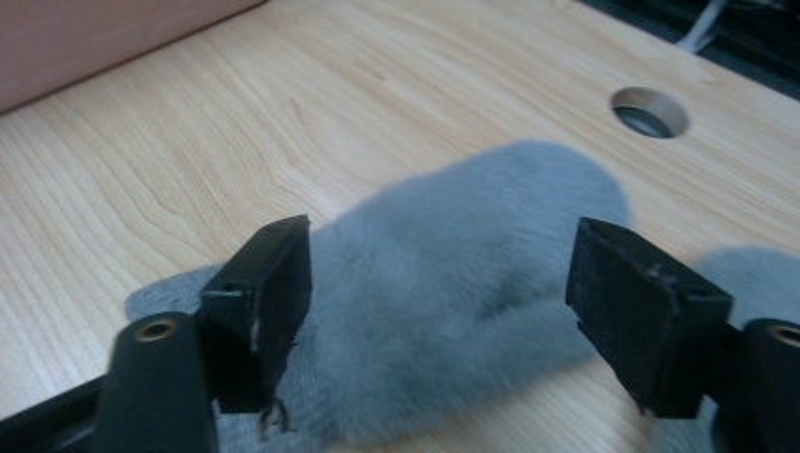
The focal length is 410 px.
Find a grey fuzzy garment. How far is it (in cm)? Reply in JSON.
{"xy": [440, 314], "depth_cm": 15.5}
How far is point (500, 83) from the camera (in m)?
0.278
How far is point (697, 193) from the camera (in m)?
0.229
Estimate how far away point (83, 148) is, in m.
0.231
